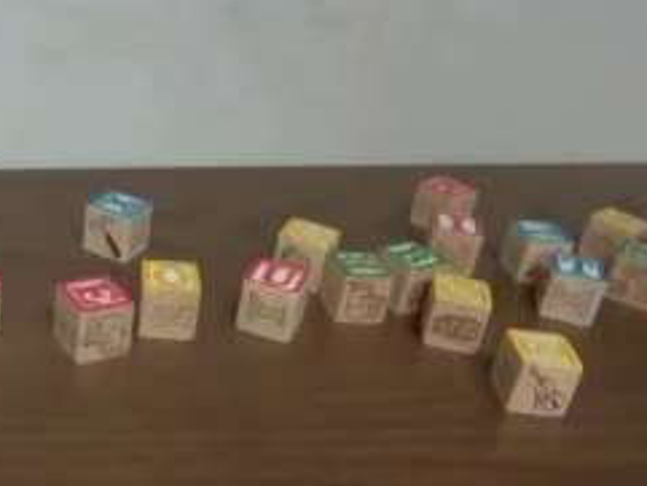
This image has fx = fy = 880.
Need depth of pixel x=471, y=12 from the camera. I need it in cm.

70.5 cm

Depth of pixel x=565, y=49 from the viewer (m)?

0.760 m

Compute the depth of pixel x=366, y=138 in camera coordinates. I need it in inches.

28.2 in

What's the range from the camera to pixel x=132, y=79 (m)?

0.607 m

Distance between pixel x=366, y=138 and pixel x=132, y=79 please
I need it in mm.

200 mm

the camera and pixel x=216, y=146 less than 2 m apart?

yes

